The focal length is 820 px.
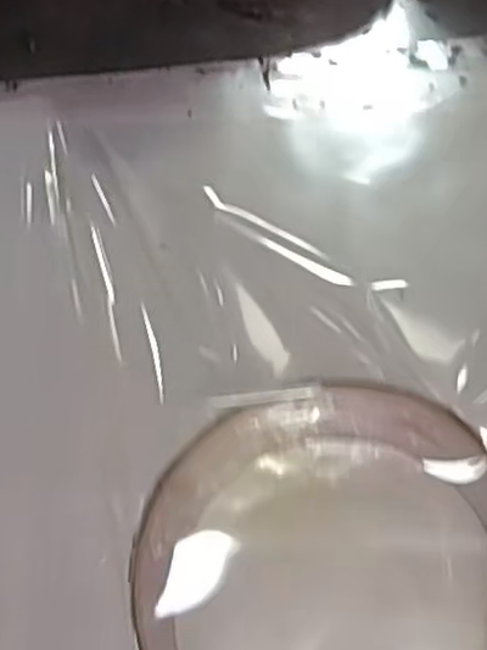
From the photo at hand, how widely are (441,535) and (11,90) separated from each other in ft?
1.563

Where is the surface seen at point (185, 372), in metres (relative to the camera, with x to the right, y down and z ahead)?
(-0.036, 0.032, 0.540)

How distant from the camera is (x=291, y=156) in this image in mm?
628

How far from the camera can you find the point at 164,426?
0.528 m

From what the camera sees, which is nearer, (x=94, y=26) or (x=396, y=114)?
(x=396, y=114)

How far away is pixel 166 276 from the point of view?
1.760ft

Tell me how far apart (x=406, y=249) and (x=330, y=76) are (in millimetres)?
150

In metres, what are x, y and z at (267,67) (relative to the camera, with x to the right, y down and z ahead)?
(0.021, -0.203, 0.668)

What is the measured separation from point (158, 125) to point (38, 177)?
9.9 centimetres

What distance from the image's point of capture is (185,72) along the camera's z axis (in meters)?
0.679

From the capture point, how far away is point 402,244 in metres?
0.636

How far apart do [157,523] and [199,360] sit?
13.4 centimetres

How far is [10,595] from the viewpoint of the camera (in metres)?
0.521

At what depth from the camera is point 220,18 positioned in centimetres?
74.8

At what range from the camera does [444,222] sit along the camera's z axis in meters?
0.638

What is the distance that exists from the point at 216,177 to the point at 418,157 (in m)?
0.161

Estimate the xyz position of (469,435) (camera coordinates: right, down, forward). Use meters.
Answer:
(0.125, 0.061, 0.439)

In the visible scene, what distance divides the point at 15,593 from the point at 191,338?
0.195 meters

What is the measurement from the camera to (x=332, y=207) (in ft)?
2.061
